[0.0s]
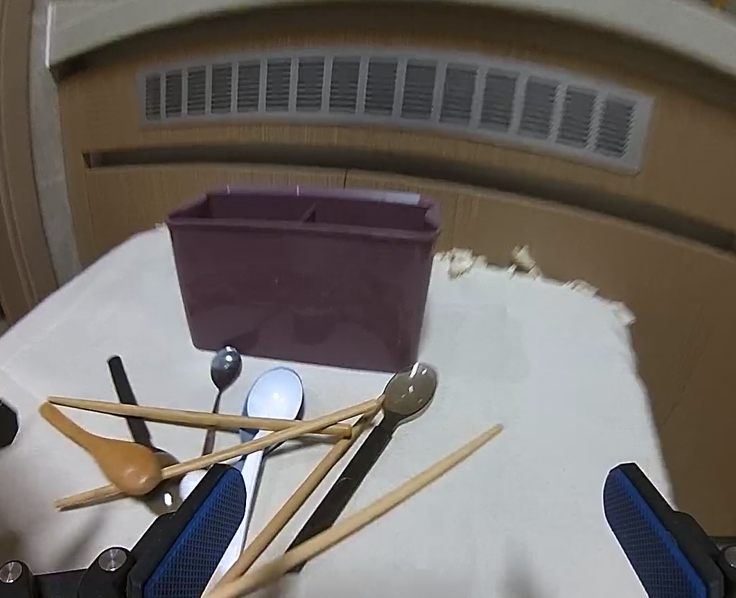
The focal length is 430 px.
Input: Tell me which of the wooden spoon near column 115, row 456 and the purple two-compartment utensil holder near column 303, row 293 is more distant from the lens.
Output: purple two-compartment utensil holder
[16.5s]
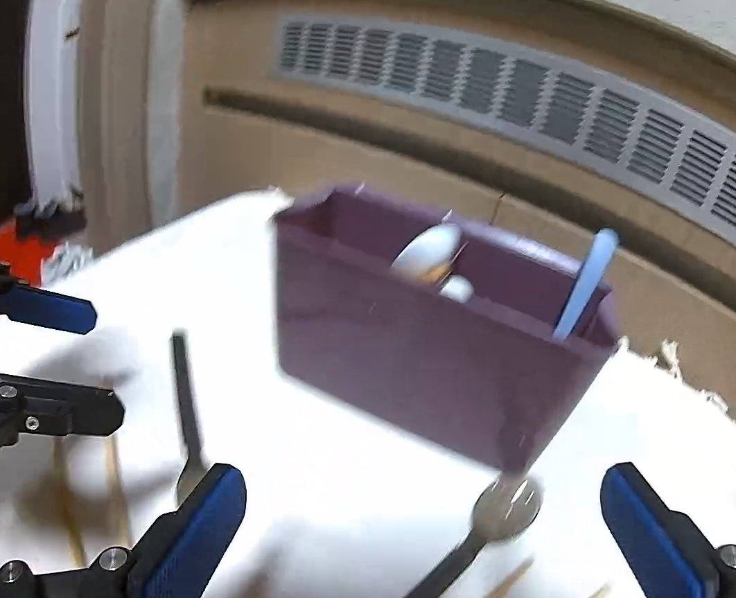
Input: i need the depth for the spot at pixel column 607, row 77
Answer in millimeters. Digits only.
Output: 256
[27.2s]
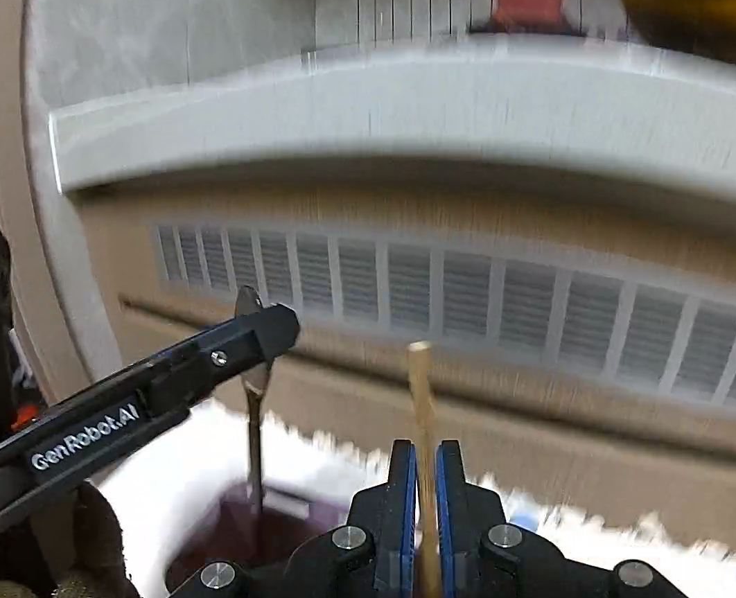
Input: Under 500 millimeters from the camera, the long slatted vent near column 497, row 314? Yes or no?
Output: yes
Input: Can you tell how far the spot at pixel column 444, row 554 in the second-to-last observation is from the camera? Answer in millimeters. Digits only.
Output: 184
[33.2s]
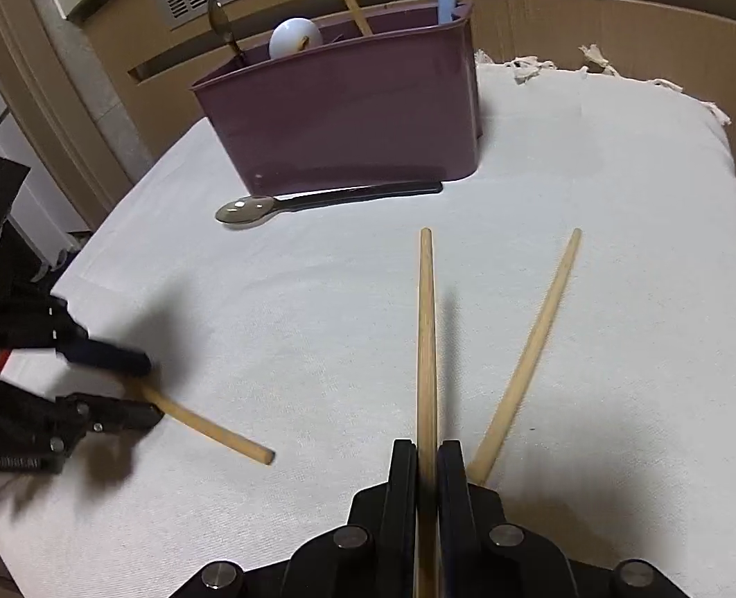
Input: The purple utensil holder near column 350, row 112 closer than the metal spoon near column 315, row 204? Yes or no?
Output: yes
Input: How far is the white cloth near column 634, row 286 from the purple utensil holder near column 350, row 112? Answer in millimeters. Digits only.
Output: 190
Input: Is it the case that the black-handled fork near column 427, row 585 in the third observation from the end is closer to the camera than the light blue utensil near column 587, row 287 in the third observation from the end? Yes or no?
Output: yes
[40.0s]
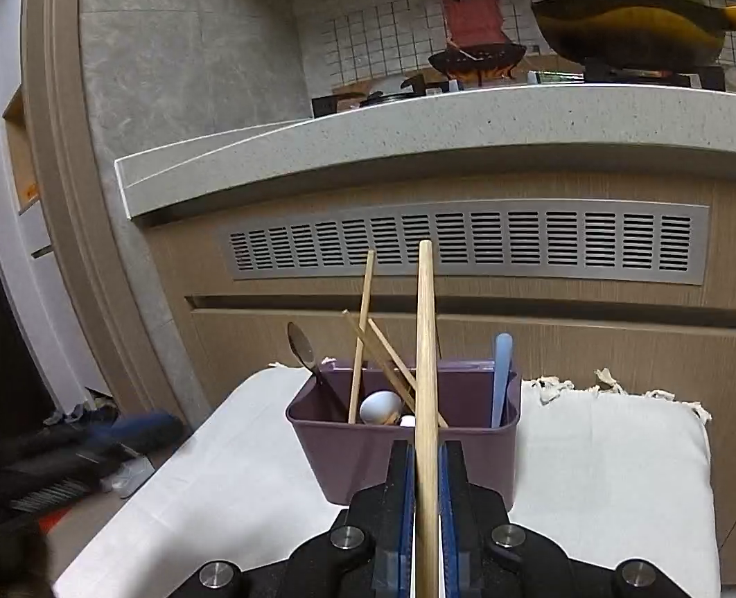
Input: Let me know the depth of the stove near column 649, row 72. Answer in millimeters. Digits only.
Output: 430
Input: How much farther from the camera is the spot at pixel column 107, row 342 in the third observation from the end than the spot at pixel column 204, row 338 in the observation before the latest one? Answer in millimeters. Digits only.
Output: 322
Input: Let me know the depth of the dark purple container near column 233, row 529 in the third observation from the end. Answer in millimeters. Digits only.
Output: 222
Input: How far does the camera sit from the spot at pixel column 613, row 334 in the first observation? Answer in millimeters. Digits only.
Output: 352
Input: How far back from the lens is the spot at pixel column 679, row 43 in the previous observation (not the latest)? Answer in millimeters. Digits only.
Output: 246
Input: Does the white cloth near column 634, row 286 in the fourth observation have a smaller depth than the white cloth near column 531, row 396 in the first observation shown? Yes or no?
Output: yes
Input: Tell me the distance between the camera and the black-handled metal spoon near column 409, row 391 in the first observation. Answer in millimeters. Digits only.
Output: 269
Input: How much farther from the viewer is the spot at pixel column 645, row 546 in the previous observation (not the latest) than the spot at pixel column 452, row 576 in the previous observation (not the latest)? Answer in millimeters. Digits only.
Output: 45
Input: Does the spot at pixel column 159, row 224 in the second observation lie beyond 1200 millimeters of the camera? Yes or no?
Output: no
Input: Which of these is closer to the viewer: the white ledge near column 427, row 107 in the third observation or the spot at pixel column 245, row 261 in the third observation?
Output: white ledge near column 427, row 107 in the third observation
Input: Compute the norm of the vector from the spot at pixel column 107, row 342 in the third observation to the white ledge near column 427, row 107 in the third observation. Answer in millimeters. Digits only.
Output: 584
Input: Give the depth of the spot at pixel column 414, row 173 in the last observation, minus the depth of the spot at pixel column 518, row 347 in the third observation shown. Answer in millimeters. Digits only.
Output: 175
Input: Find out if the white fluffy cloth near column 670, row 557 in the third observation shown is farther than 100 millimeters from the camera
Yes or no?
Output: yes
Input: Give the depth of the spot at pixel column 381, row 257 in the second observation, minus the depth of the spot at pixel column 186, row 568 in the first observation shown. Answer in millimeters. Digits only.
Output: 209
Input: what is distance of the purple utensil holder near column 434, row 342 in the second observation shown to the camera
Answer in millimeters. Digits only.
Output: 204
